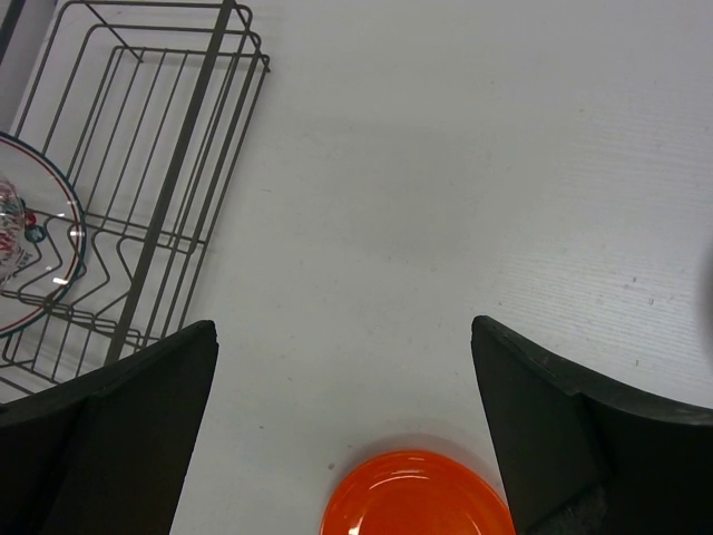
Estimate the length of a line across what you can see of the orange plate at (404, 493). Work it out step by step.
Actual size: about 11.9 cm
Opposite edges: (334, 493), (495, 493)
Apparent size = 495 - 334 = 161 px
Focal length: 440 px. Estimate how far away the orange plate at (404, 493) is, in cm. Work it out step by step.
Distance = focal length * actual size / apparent size = 440 * 11.9 / 161 = 32.5 cm
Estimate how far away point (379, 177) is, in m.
0.39
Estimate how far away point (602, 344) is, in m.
0.31
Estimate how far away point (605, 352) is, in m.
0.31
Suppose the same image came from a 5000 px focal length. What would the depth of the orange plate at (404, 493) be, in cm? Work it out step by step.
Distance = focal length * actual size / apparent size = 5000 * 11.9 / 161 = 369.6 cm
